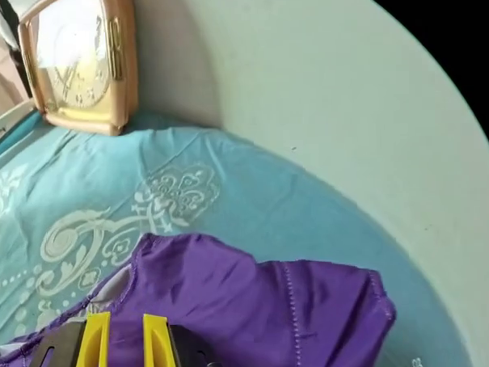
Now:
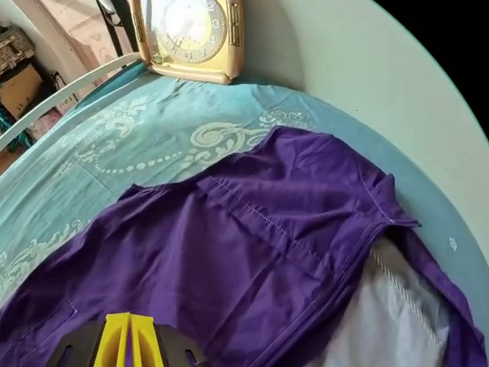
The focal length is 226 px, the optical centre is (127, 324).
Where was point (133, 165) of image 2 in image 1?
out of view
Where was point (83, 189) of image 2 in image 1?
out of view
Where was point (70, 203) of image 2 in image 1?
out of view
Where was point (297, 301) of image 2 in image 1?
out of view
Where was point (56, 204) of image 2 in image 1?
out of view
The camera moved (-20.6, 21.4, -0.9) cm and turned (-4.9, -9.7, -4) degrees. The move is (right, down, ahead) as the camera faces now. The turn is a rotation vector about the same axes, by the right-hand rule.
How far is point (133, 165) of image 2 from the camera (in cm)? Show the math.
Match in image 1: out of view, so can't triangulate
Estimated depth ≈ 40.2 cm
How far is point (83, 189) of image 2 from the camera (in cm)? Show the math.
Match in image 1: out of view, so can't triangulate
Estimated depth ≈ 43.6 cm
